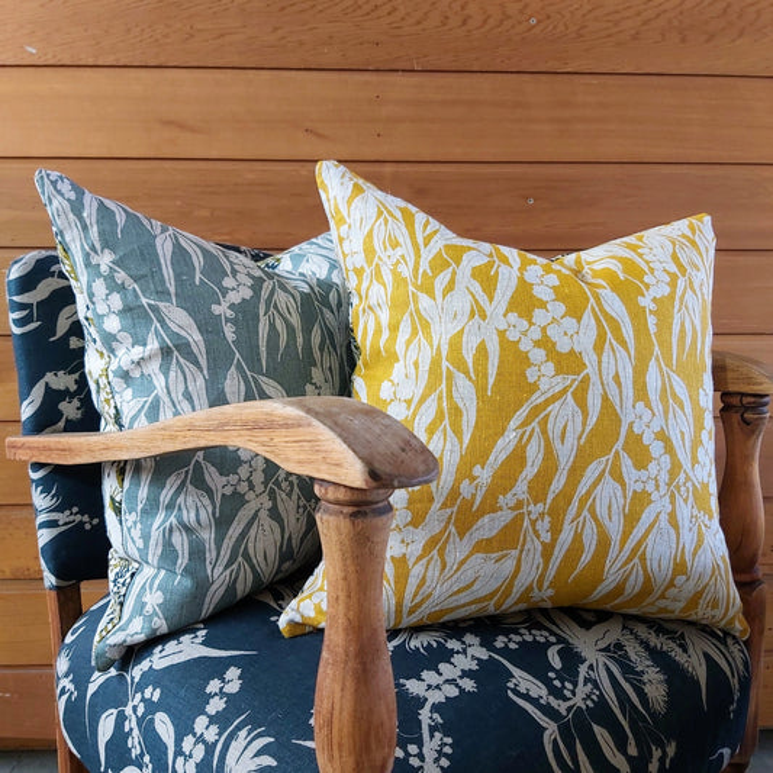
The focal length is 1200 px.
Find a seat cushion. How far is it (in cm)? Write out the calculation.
Location: (440, 692)
Endpoints: (63, 698), (747, 692)
Apparent size = √((747 − 63)² + (698 − 692)²) = 684 px
True size ≈ 61.3 cm
Distance = focal length × true size / apparent size = 1200 × 61.3 / 684 = 107.5 cm
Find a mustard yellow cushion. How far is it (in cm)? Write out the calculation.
Location: (537, 418)
Endpoints: (328, 161), (654, 614)
Apparent size = √((654 − 328)² + (614 − 161)²) = 558 px
True size ≈ 53.0 cm
Distance = focal length × true size / apparent size = 1200 × 53.0 / 558 = 114.0 cm
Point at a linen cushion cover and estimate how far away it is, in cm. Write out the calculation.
Location: (189, 366)
Endpoints: (167, 226), (215, 609)
Apparent size = √((215 − 167)² + (609 − 226)²) = 386 px
True size ≈ 37.5 cm
Distance = focal length × true size / apparent size = 1200 × 37.5 / 386 = 116.6 cm
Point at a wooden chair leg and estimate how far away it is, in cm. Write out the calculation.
Location: (746, 535)
Endpoints: (740, 393), (746, 767)
Apparent size = √((746 − 740)² + (767 − 393)²) = 374 px
True size ≈ 42.9 cm
Distance = focal length × true size / apparent size = 1200 × 42.9 / 374 = 137.6 cm
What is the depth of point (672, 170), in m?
1.787
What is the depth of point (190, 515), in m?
1.155
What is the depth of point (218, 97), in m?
1.709
